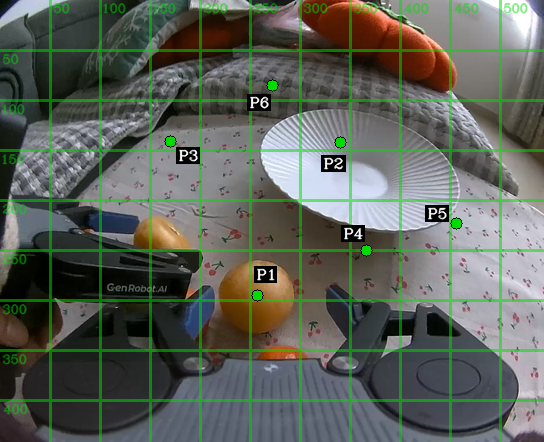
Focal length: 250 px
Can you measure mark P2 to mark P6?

15.6 cm

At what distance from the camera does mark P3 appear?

34.7 cm

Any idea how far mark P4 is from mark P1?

11.5 cm

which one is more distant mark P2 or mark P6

mark P6

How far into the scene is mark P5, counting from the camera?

23.3 cm

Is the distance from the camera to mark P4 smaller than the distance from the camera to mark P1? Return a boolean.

false

